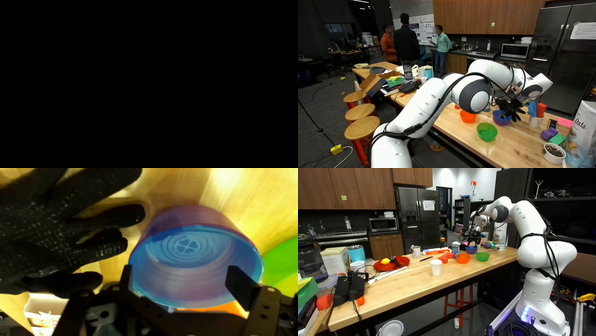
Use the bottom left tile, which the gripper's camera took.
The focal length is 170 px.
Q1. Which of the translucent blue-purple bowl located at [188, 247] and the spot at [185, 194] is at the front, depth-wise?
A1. spot at [185, 194]

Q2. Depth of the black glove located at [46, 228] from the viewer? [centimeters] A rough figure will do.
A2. 15

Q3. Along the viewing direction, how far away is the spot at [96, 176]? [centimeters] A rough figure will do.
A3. 13

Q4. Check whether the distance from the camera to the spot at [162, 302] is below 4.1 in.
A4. No

